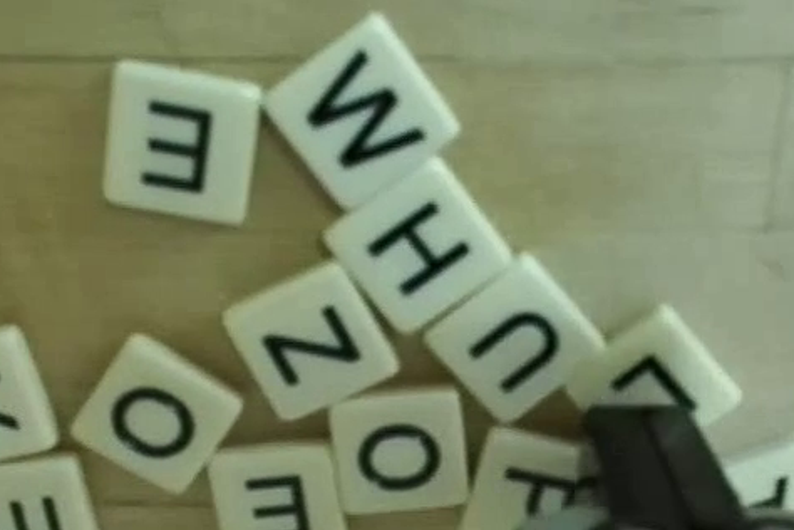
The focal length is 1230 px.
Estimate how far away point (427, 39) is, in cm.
15.6
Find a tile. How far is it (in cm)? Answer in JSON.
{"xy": [367, 121], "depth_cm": 15.5}
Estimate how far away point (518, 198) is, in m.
0.164
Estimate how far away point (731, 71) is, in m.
0.158
